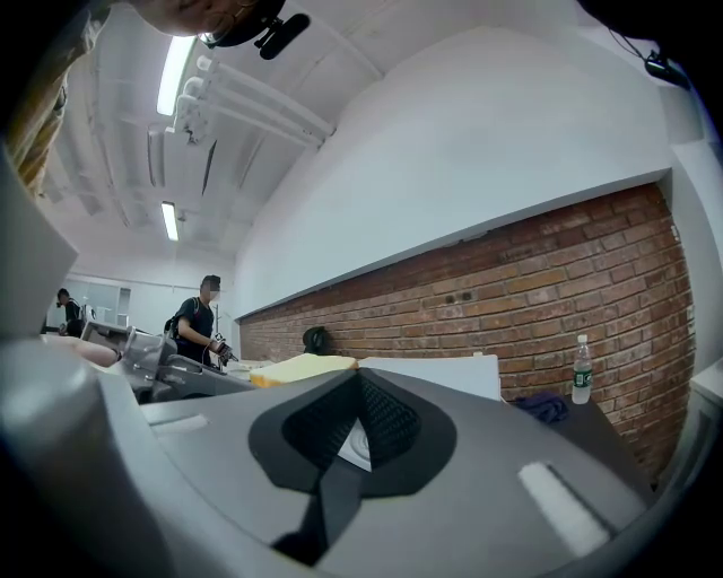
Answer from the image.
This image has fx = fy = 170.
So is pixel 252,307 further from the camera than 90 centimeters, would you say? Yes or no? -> Yes.
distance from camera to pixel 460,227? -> About 55 centimeters.
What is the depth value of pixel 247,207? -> About 233 centimeters.
